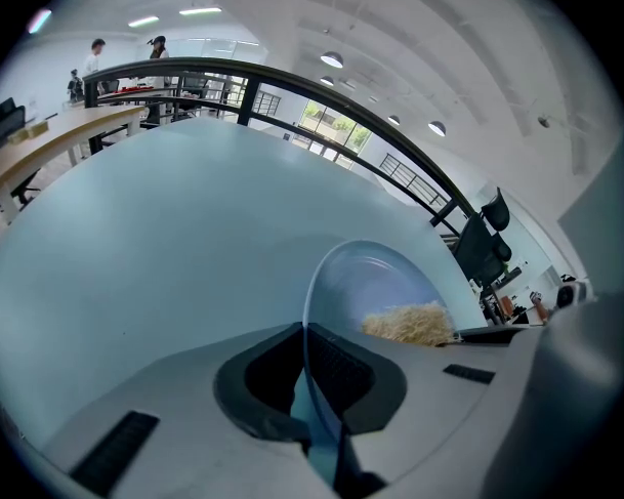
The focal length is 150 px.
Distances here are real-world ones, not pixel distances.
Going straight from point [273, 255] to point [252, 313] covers 6.4 cm.
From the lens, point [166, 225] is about 11.9 cm away.
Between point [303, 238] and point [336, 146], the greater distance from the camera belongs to point [336, 146].
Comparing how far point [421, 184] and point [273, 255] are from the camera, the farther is point [421, 184].
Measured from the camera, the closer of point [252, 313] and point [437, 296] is point [252, 313].
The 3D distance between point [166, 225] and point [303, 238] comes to 15.7 cm.
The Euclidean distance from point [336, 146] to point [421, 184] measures 529.6 cm.
